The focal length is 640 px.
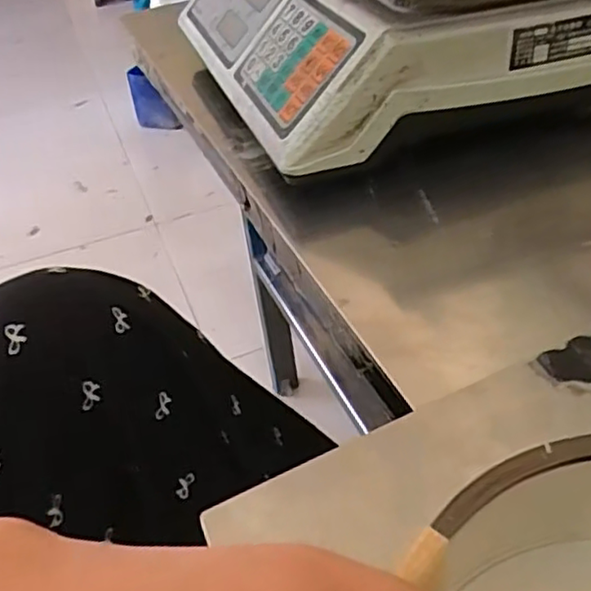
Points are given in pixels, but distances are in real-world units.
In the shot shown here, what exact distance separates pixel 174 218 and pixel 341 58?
1450mm

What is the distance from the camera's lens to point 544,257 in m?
0.495

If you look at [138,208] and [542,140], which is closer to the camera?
[542,140]

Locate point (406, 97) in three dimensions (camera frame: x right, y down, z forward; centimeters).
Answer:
(6.7, -11.9, 37.7)

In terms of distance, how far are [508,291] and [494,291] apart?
0.038 feet

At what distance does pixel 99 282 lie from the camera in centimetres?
38.1

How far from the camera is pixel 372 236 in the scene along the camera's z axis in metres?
0.447

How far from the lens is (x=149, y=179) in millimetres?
1874

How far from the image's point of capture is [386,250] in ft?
1.504

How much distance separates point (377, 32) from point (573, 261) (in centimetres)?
26.0

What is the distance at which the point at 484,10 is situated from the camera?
1.206 ft

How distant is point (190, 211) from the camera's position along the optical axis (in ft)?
5.853

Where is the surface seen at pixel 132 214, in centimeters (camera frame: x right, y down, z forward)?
(-46.3, -23.2, 180.5)

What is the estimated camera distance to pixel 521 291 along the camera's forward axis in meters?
0.504

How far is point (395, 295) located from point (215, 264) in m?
1.355

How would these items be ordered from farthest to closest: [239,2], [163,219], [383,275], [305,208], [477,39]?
[163,219]
[239,2]
[383,275]
[305,208]
[477,39]

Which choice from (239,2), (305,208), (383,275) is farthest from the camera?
(239,2)

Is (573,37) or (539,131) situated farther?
(539,131)

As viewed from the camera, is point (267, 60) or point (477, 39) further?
point (267, 60)

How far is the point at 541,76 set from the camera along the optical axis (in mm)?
401

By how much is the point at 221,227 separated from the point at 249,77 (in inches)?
52.58

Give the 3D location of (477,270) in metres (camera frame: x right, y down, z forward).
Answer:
(0.138, -0.019, 0.487)

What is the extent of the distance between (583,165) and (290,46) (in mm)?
230
